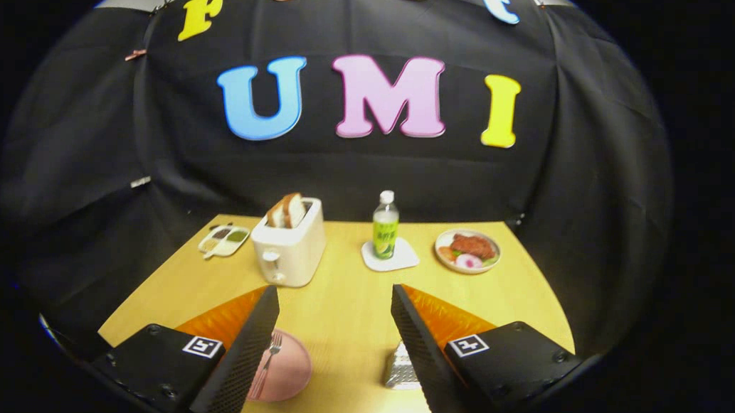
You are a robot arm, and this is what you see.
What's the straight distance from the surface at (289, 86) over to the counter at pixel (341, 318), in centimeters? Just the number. 78.4
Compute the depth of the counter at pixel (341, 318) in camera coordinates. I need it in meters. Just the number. 0.429
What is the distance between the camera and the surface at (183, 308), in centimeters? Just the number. 37.6
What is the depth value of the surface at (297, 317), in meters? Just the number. 0.423
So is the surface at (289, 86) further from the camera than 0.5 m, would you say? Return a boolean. True
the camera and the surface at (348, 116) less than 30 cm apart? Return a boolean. False
